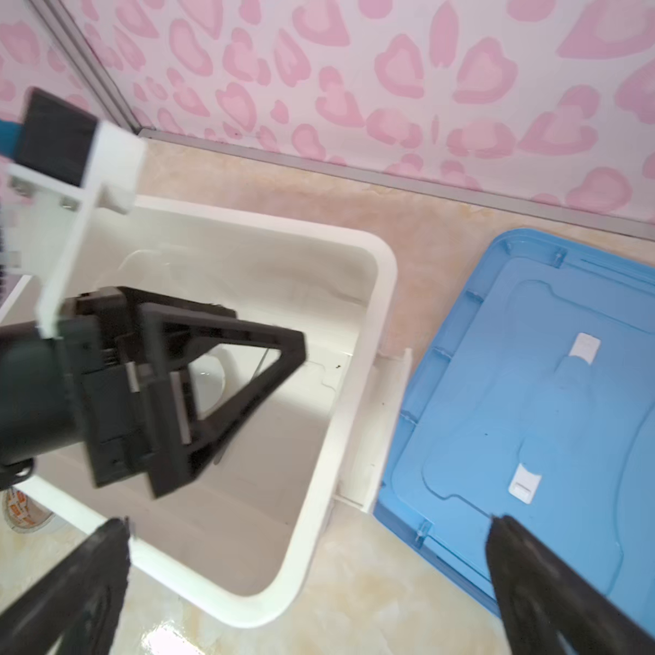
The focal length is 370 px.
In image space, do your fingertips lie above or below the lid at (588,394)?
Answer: below
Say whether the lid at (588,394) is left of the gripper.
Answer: no
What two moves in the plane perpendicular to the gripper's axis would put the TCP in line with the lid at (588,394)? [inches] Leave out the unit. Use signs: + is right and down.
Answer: 10.3, 4.5
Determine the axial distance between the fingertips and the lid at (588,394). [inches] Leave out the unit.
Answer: 8.3
